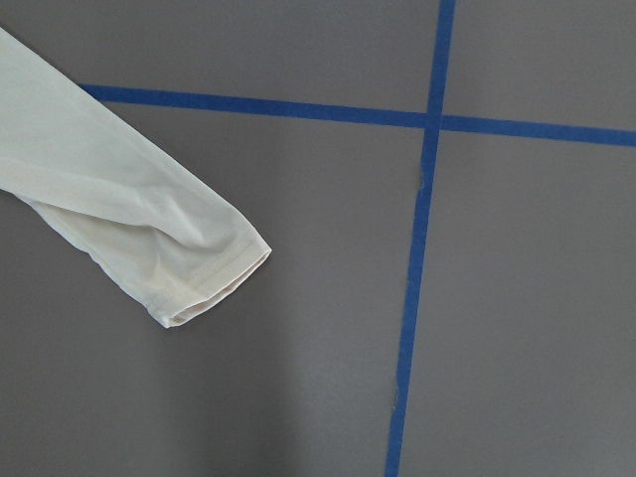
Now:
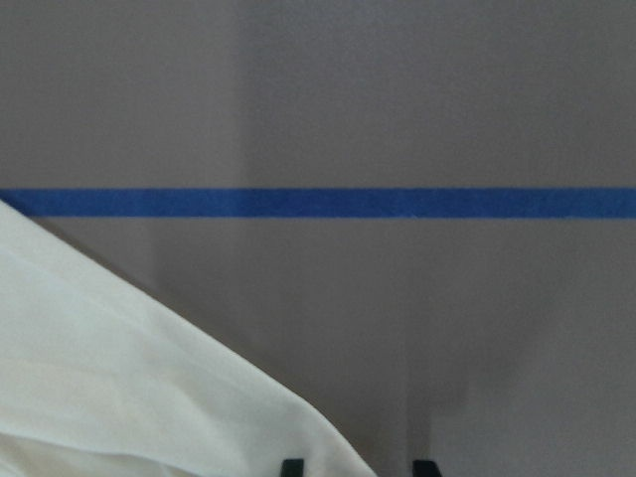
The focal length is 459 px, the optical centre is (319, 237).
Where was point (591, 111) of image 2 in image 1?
[385, 71]
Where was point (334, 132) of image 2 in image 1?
[261, 69]
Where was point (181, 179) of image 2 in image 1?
[180, 86]
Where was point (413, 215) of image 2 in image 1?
[297, 115]
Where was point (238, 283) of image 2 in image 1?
[206, 144]
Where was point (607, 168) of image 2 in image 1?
[391, 100]
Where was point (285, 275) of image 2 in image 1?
[231, 141]
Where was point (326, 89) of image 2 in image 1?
[258, 47]
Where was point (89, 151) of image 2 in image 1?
[133, 67]
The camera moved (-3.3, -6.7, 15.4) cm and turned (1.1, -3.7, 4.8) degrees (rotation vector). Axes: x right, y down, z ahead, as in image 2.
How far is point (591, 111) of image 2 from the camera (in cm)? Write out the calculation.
In image 1: (385, 71)
Lens distortion: small
Corrected for the turn = (385, 71) rotated by (-1.1, 3.7, -4.8) degrees = (401, 73)
Shift in x = 401 − 591 = -190 px
Pixels from centre = 401 − 319 = 82 px
Depth = (focal length × move right − pixels from centre × move ahead) / shift = (459 × (-3.3) − 82 × 15.4) / (-190) = (-1514.7 − 1262.8) / (-190) = -2777.5 / (-190) = 14.6 cm
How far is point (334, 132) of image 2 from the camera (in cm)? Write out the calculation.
In image 1: (261, 69)
Lens distortion: small
Corrected for the turn = (261, 69) rotated by (-1.1, 3.7, -4.8) degrees = (278, 84)
Shift in x = 278 − 334 = -56 px
Pixels from centre = 278 − 319 = -41 px
Depth = (focal length × move right − pixels from centre × move ahead) / shift = (459 × (-3.3) − (-41) × 15.4) / (-56) = (-1514.7 − (-631.4)) / (-56) = -883.3 / (-56) = 15.8 cm
